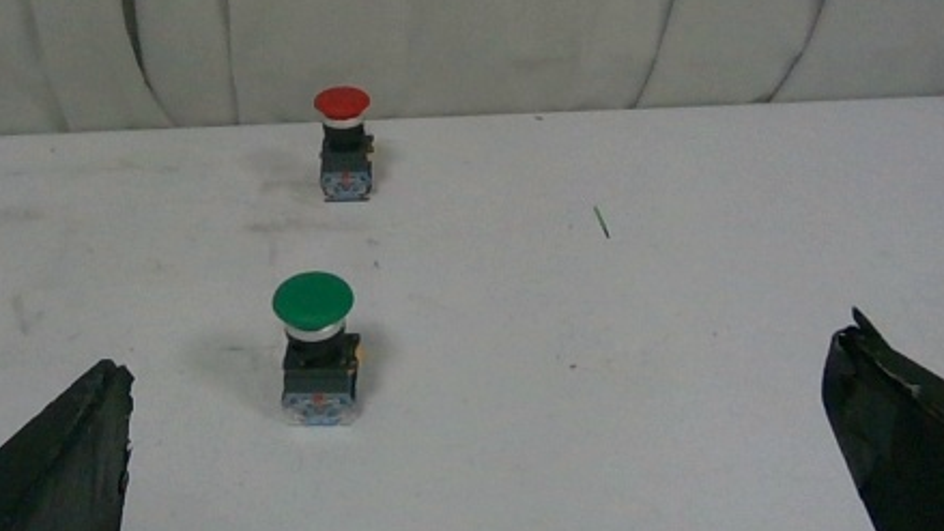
With the gripper as reference, the green button at (310, 299) sits to the left.
Along where the gripper points, the separation between its tips and the green button at (310, 299) is 242 millimetres.
